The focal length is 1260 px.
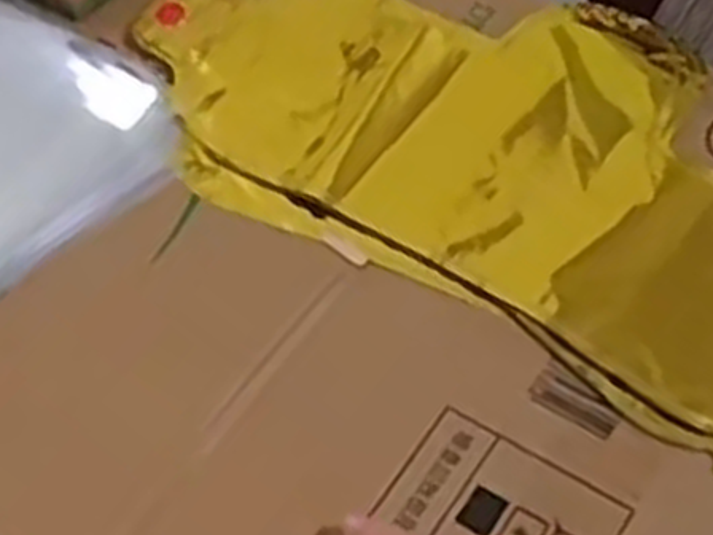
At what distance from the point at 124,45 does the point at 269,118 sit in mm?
94

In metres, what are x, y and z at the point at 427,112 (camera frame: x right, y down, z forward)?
(0.035, -0.077, 0.628)

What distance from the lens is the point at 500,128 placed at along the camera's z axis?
0.625 meters

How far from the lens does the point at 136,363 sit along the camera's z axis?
559 millimetres

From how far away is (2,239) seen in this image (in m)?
0.594

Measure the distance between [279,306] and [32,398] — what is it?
110 millimetres

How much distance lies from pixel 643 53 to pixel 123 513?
0.349 meters

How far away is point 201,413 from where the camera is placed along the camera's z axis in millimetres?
543

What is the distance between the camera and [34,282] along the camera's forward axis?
58.3cm

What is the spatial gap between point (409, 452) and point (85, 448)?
0.133m

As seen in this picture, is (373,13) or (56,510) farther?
(373,13)

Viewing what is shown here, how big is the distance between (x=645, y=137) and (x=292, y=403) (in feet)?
0.744

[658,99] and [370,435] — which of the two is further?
[658,99]

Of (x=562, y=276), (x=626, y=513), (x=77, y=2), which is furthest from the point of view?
(x=77, y=2)

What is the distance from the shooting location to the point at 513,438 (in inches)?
20.83

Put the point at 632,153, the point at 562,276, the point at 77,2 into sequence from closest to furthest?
the point at 562,276 < the point at 632,153 < the point at 77,2

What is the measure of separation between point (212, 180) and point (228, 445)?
144 millimetres

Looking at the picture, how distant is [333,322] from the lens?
22.35 inches

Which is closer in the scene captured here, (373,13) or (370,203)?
(370,203)

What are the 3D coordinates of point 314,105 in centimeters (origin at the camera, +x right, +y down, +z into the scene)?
(-2.1, -8.1, 63.4)

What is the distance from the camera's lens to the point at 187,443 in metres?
0.534

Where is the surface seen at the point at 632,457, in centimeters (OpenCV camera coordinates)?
(11.5, 7.9, 51.9)

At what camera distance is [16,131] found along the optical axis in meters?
0.620
